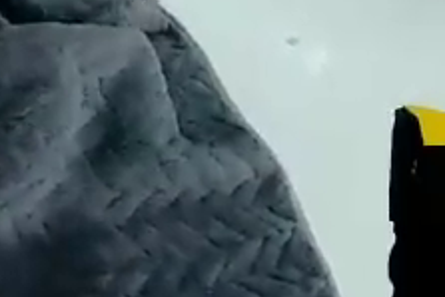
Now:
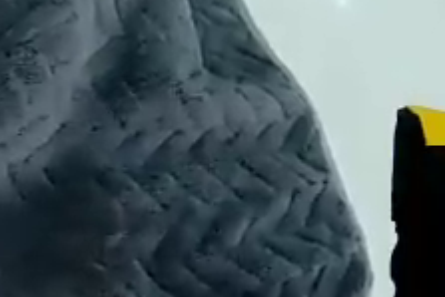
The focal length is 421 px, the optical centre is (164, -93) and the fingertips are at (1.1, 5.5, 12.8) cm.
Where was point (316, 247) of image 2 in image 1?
[285, 285]
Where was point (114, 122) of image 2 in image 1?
[102, 184]
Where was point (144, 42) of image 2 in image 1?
[125, 115]
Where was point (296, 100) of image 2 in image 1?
[266, 161]
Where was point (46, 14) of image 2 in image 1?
[39, 95]
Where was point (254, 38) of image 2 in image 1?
[227, 107]
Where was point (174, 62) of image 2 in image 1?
[153, 131]
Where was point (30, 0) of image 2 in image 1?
[24, 83]
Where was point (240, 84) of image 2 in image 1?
[213, 149]
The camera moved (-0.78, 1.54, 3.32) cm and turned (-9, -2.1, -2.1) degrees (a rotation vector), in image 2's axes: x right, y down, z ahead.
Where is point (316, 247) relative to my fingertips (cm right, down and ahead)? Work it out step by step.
Match in image 1: (285, 285)
Lens distortion: too large to triangulate
Estimated depth ≈ 13.4 cm
Right of the camera ≈ 6.9 cm
Down from the camera ≈ 15.4 cm
From the fingertips = (right, down, depth) - fingertips = (6.9, 15.4, 13.4) - (1.1, 5.5, 12.8) = (5.8, 9.9, 0.6) cm
Between the fingers? no
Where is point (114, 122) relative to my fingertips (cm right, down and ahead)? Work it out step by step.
Match in image 1: (102, 184)
Lens distortion: too large to triangulate
Estimated depth ≈ 17.3 cm
Right of the camera ≈ -2.3 cm
Down from the camera ≈ 9.8 cm
From the fingertips = (right, down, depth) - fingertips = (-2.3, 9.8, 17.3) - (1.1, 5.5, 12.8) = (-3.4, 4.3, 4.5) cm
Between the fingers? no
